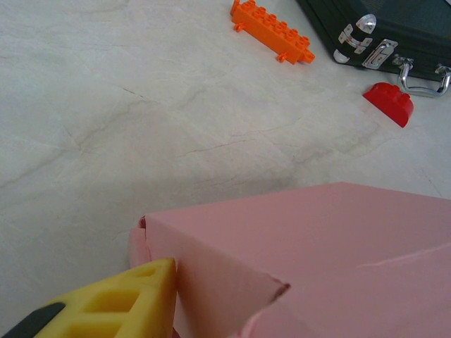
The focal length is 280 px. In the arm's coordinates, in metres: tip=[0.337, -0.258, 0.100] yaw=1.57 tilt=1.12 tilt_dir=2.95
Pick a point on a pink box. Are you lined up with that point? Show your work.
Pink box: pixel (337, 272)
Going straight down, the gripper lands at: (172, 313)
Gap right in the picture ~ 0.018 m
Gap up in the picture ~ -0.007 m, ignoring height (the point only appears above the landing spot because of the viewpoint)
Picture right, in the arm's axes = (cos(yaw), sin(yaw)) = (cos(1.57), sin(1.57)) = (0.001, 1.000)
Picture up, in the arm's axes = (-sin(yaw), cos(yaw)) = (-1.000, 0.001)
Move = gap right * picture right + gap up * picture up = 0.018 * (0.001, 1.000) + (-0.007) * (-1.000, 0.001) = (0.007, 0.018) m
New position = tip + move = (0.337, -0.258) + (0.007, 0.018) = (0.344, -0.240) m
Distance to move = sqrt(0.007**2 + 0.018**2) = 0.019 m
Lined up (within 0.02 m)? 0.019 < 0.02, so yes
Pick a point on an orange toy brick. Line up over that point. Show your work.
Orange toy brick: pixel (251, 17)
Going straight down, the gripper lands at: (172, 313)
Gap right in the picture ~ 0.057 m
Gap up in the picture ~ 0.312 m
Picture right, in the arm's axes = (cos(yaw), sin(yaw)) = (cos(1.57), sin(1.57)) = (0.001, 1.000)
Picture up, in the arm's axes = (-sin(yaw), cos(yaw)) = (-1.000, 0.001)
Move = gap right * picture right + gap up * picture up = 0.057 * (0.001, 1.000) + 0.312 * (-1.000, 0.001) = (-0.312, 0.057) m
New position = tip + move = (0.337, -0.258) + (-0.312, 0.057) = (0.025, -0.201) m
Distance to move = sqrt((-0.312)**2 + 0.057**2) = 0.317 m
Lined up to begin with (within 0.02 m)? 0.317 >= 0.02, so no
